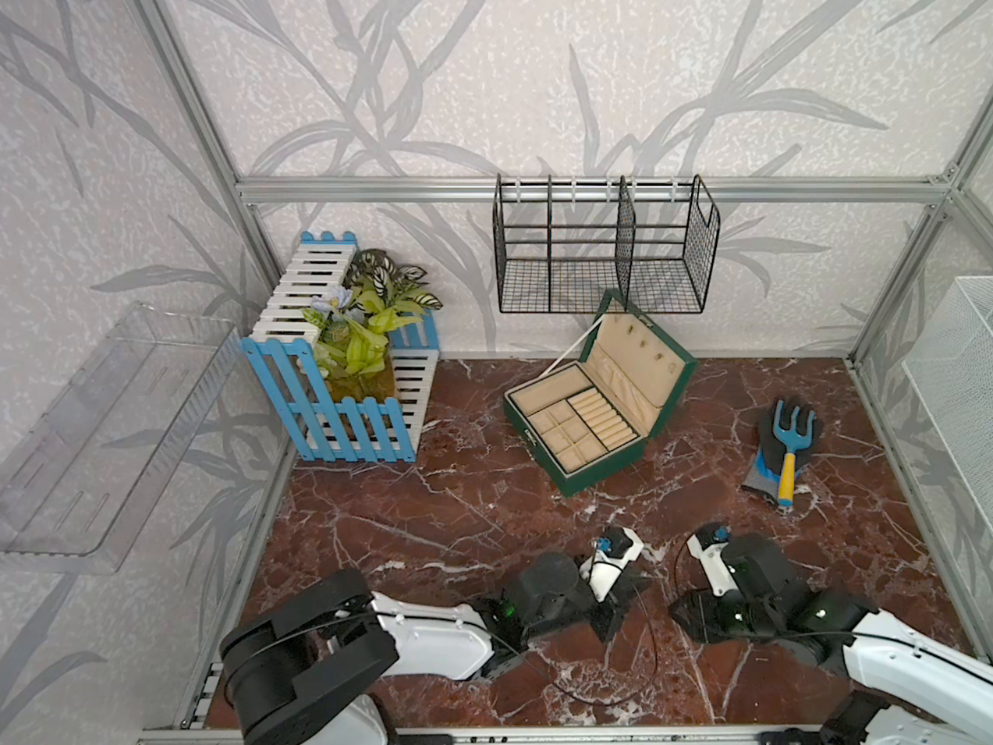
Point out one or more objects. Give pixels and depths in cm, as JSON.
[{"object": "green jewelry box beige lining", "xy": [582, 420], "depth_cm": 105.2}, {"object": "grey black garden glove", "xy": [762, 481], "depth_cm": 103.0}, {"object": "artificial green plant", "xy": [352, 324], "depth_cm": 89.9}, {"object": "blue yellow garden fork", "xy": [792, 438], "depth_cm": 107.3}, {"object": "blue white picket fence planter", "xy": [281, 349], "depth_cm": 86.4}]
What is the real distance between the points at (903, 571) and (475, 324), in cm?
90.3
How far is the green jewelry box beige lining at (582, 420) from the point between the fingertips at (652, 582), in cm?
34.7
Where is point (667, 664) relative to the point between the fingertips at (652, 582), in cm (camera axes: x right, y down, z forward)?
2.8, 13.2, 4.0
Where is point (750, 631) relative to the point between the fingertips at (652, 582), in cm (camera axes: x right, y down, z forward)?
10.4, 2.9, -9.9
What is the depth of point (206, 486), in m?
0.922
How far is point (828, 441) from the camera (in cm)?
108.9
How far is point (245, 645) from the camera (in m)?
0.462
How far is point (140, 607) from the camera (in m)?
0.777
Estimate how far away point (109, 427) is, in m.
0.727
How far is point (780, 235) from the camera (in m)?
1.064
